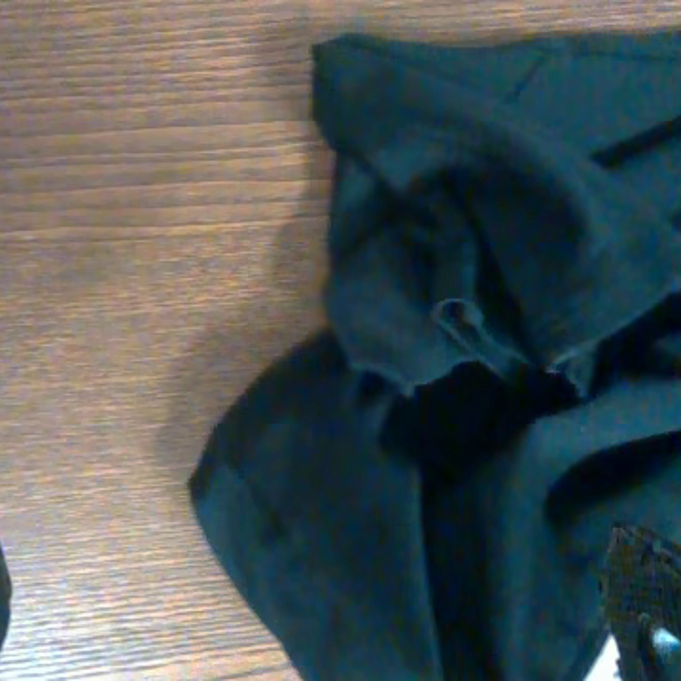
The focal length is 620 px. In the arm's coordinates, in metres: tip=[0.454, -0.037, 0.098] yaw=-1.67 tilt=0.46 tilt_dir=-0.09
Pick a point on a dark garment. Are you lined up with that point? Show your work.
Dark garment: at (466, 407)
Going straight down, the gripper lands at: (306, 462)
Error right in the picture ≈ 0.046 m
Error up in the picture ≈ 0.016 m
Picture right, in the arm's axes = (cos(yaw), sin(yaw)) = (cos(-1.67), sin(-1.67)) = (-0.099, -0.995)
Picture up, in the arm's axes = (-sin(yaw), cos(yaw)) = (0.995, -0.099)
Move = error right × picture right + error up × picture up = 0.046 × (-0.099, -0.995) + 0.016 × (0.995, -0.099) = (0.011, -0.047) m
Goal = tip + move = (0.454, -0.037) + (0.011, -0.047) = (0.465, -0.084) m
Length of the move = √(0.011² + (-0.047)²) = 0.048 m
Lined up (within 0.02 m)? 0.048 ≥ 0.02, so no
